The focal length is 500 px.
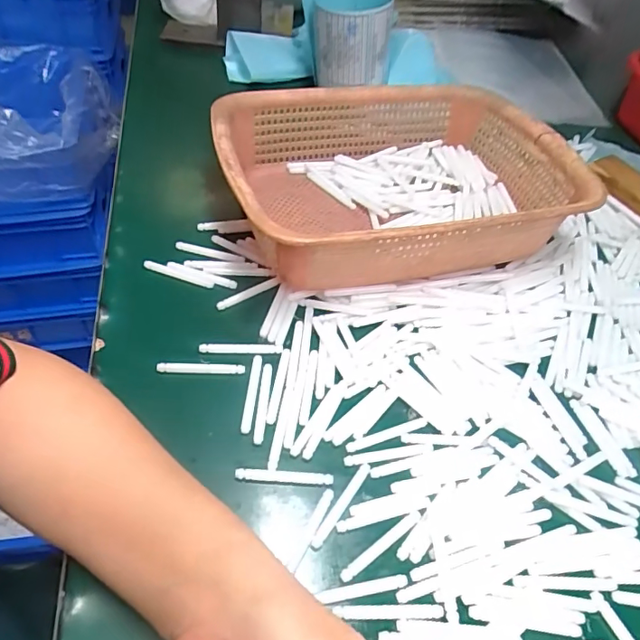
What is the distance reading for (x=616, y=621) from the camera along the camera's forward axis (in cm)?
26.6

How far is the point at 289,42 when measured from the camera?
2.015ft

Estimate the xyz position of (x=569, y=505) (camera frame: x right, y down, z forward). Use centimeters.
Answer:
(14.8, 11.0, 29.9)

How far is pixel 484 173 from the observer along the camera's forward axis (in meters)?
0.488

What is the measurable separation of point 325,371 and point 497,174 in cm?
28.0

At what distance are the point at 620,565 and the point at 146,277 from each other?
1.202 feet

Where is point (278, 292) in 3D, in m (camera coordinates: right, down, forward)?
(-0.032, -0.021, 0.388)

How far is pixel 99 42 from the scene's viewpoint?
79.6 centimetres

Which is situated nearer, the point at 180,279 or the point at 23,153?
the point at 180,279

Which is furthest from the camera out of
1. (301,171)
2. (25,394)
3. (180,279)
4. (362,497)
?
(301,171)

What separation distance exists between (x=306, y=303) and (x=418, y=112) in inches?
9.61

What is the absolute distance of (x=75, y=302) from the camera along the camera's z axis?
85.5 cm

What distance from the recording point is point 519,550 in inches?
11.22

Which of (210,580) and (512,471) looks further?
(512,471)

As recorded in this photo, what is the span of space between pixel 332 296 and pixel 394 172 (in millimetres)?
171

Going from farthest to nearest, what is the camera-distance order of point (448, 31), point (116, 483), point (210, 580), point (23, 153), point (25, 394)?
point (448, 31), point (23, 153), point (25, 394), point (116, 483), point (210, 580)

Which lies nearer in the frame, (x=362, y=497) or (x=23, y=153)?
(x=362, y=497)

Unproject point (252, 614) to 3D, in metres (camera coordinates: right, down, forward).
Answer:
(-0.025, 0.108, 0.184)

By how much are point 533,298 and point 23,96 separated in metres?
0.825

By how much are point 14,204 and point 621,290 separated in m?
0.741

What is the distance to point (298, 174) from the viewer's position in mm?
481

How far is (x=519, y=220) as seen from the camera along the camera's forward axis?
1.174ft

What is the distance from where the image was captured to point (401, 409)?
1.103 ft
